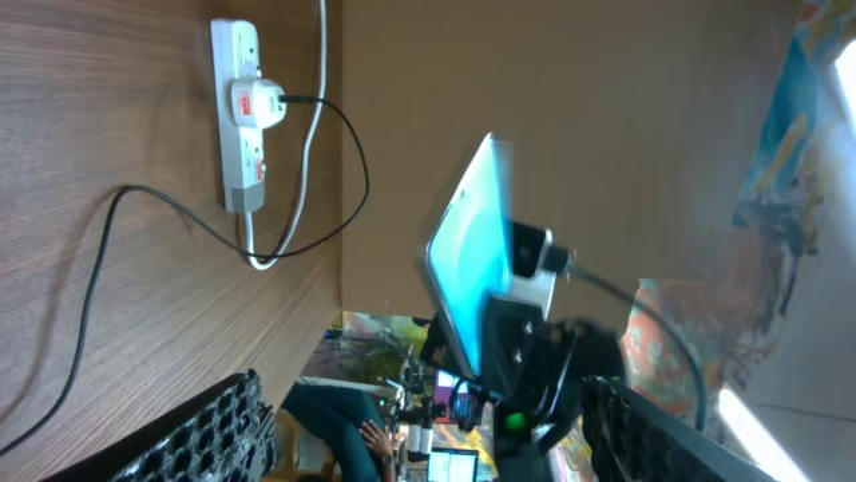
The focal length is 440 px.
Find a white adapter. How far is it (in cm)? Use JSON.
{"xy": [250, 106], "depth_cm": 43.6}
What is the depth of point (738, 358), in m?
2.498
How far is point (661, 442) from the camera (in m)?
0.072
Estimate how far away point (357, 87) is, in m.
0.837
